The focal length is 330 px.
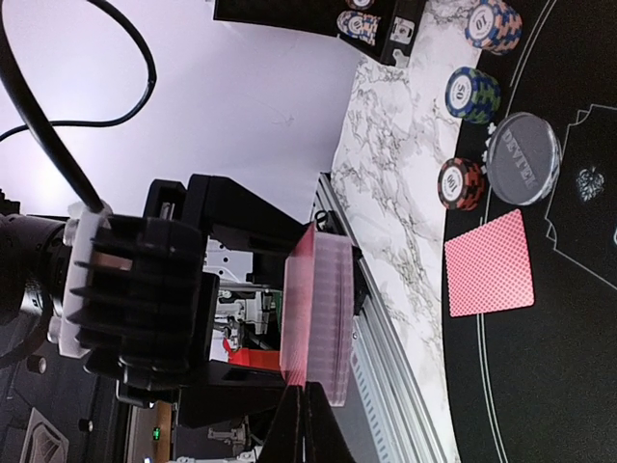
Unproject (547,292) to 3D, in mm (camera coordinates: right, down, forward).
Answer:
(147, 38, 158)

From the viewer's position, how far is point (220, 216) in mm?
137

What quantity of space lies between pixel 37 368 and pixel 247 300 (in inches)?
102.57

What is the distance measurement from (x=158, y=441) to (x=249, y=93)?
6184 mm

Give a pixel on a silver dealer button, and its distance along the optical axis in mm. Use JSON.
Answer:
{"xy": [523, 159], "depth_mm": 173}

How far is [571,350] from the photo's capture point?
134 mm

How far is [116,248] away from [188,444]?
3.20 metres

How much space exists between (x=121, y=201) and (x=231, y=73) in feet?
1.22

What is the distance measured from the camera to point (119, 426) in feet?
12.59

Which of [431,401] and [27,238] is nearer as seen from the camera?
[27,238]

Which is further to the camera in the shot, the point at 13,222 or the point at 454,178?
the point at 454,178

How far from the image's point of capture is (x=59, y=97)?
491 millimetres

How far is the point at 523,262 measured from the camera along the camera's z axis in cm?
17.9

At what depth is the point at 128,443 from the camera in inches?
152.14

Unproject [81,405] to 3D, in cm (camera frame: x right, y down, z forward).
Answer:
(-278.2, 223.6, 317.9)

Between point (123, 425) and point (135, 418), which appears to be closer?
point (123, 425)

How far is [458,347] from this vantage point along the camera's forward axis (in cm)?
23.4

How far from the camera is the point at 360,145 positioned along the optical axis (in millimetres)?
472
